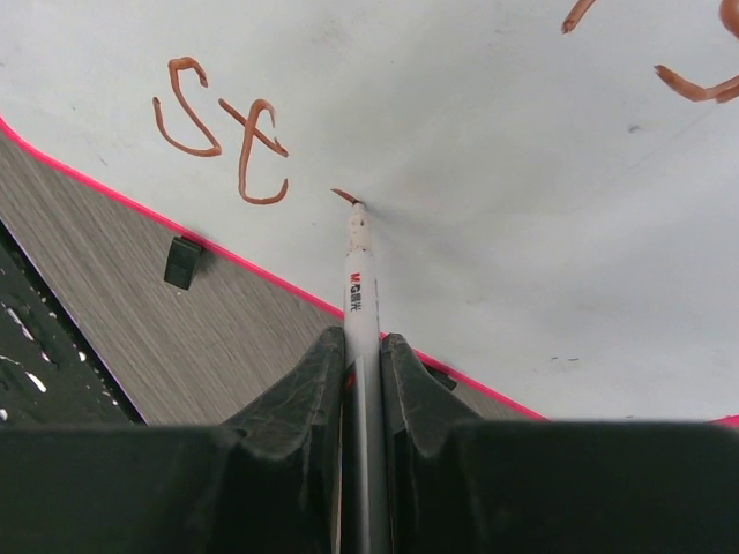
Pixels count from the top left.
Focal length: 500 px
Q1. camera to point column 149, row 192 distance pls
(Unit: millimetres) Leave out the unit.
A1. 227

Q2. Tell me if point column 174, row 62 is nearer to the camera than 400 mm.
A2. yes

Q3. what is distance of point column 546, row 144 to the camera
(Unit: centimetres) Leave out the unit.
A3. 13.8

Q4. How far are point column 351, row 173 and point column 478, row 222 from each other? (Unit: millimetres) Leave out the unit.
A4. 47

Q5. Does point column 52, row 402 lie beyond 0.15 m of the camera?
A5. yes

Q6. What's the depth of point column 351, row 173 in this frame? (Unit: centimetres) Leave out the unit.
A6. 17.3

